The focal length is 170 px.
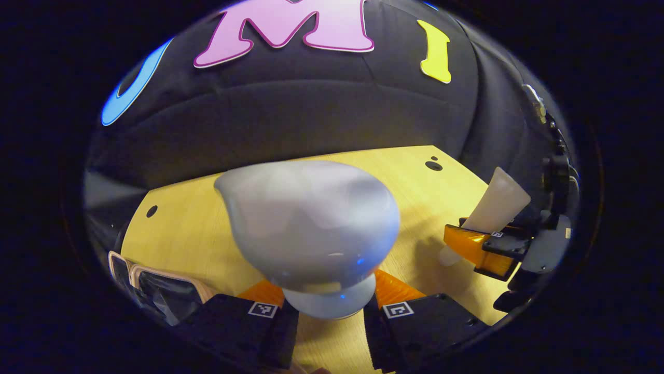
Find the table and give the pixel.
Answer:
[192,224]

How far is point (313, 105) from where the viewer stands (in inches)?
13.29

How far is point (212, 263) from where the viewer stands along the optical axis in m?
0.196

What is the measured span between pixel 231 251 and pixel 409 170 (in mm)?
450

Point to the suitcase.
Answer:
(155, 283)

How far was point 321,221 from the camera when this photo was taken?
0.061m

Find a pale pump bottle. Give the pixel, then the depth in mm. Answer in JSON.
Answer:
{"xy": [312, 224], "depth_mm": 60}

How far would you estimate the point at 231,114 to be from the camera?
0.285 m

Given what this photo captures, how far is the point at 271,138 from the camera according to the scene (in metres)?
0.374

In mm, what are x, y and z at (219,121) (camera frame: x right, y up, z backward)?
(-267, 180, -284)

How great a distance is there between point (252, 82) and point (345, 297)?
0.408 m

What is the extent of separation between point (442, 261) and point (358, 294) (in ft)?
0.665

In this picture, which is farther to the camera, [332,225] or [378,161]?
[378,161]

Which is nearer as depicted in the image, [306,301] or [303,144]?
[306,301]

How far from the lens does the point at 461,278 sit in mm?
171

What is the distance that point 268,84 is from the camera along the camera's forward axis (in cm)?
26.4

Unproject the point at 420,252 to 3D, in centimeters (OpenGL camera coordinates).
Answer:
(13.5, -11.2, -22.4)

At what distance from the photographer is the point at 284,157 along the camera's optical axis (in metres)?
0.429

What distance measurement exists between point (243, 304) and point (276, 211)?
0.070m
